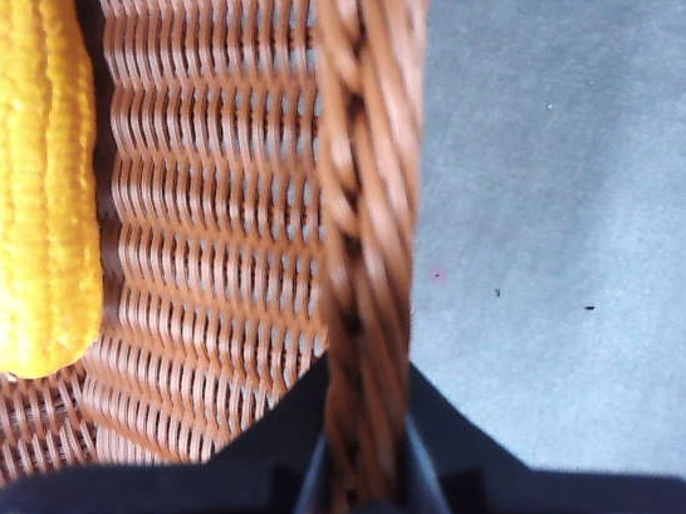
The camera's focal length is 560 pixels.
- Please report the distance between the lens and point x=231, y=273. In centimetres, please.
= 18.8
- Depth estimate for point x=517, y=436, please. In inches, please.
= 13.5
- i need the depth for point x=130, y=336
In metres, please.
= 0.215
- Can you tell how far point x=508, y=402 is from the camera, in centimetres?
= 34.2
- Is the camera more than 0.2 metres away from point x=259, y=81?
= No.
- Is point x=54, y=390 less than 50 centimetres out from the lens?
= Yes.
